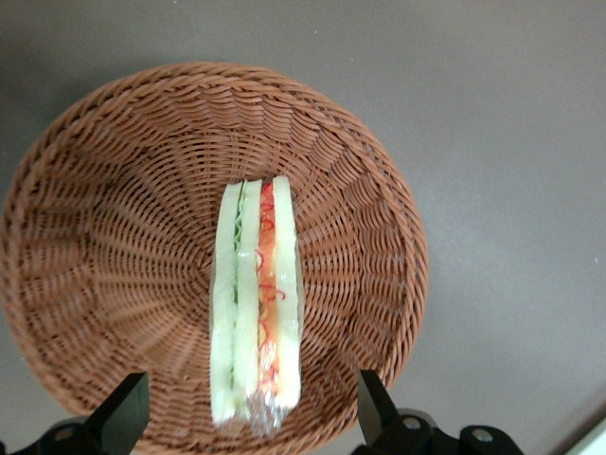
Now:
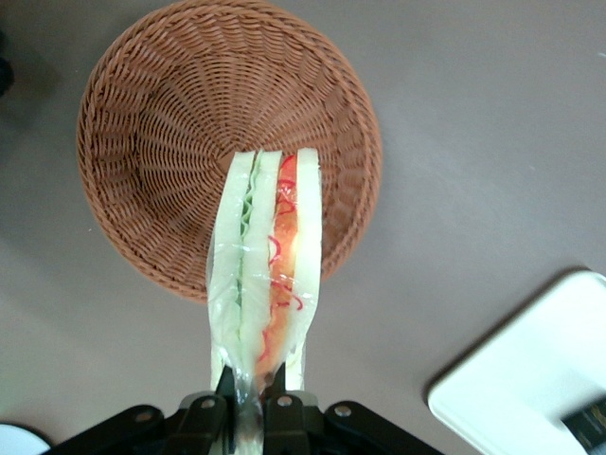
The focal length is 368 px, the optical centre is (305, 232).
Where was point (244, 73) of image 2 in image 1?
[238, 156]
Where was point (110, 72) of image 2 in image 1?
[47, 163]
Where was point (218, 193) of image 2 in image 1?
[202, 310]
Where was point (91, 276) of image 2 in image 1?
[21, 421]
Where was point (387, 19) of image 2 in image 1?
[418, 87]
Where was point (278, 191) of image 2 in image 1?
moved
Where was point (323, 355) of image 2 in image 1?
out of view
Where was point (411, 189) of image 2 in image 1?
[451, 290]
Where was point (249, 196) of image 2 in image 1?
moved
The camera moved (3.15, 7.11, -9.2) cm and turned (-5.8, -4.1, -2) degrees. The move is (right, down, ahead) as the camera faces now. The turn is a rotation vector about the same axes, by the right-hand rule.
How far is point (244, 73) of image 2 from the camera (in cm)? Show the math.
Same point in image 1: (238, 156)
Lens distortion: small
Corrected for the turn = (238, 156) rotated by (5.8, 4.1, 2) degrees = (267, 115)
Parallax in y = 115 - 73 = 42 px
Pixels from centre = 115 - 232 = -117 px
Depth = (focal length × move down - pixels from centre × move ahead) / parallax = (368 × 7.11 - (-117) × (-9.2)) / 42 = (2616.48 - 1076.4) / 42 = 1540.08 / 42 = 36.7 cm
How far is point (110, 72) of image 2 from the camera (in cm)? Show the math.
Same point in image 1: (47, 163)
Lens distortion: small
Corrected for the turn = (47, 163) rotated by (5.8, 4.1, 2) degrees = (82, 119)
Parallax in y = 119 - 72 = 47 px
Pixels from centre = 119 - 232 = -113 px
Depth = (focal length × move down - pixels from centre × move ahead) / parallax = (368 × 7.11 - (-113) × (-9.2)) / 47 = (2616.48 - 1039.6) / 47 = 1576.88 / 47 = 33.6 cm
